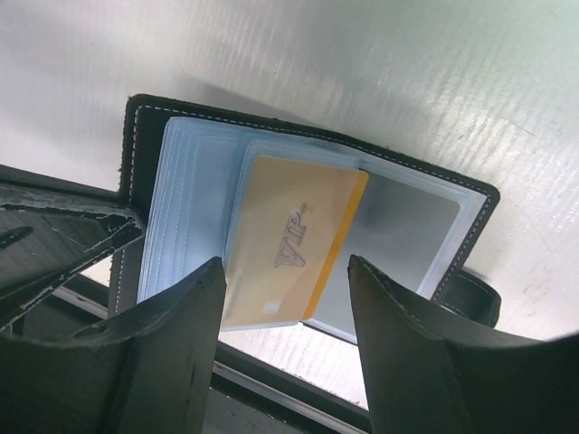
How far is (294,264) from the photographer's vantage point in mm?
155

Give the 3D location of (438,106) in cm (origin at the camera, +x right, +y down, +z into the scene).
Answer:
(6.1, -4.8, 14.7)

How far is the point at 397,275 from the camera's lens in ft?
0.554

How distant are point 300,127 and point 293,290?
0.072 m

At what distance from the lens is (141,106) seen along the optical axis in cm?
11.6

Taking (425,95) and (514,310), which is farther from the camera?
(514,310)

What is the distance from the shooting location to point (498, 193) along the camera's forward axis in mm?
153

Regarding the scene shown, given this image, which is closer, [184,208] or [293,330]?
[184,208]

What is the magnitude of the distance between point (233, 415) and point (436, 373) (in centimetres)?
20.6

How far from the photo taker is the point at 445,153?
15.3 centimetres

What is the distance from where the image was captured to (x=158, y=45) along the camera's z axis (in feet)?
0.522

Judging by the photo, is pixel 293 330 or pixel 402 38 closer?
pixel 402 38

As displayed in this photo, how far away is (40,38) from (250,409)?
0.236 m

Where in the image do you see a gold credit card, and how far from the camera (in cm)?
[294, 239], 14.9 cm

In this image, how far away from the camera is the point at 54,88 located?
0.176 metres

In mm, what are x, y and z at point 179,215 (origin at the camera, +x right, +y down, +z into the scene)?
(-42, -2, 132)

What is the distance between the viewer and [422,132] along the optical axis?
0.152 m

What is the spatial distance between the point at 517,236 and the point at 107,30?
8.22 inches
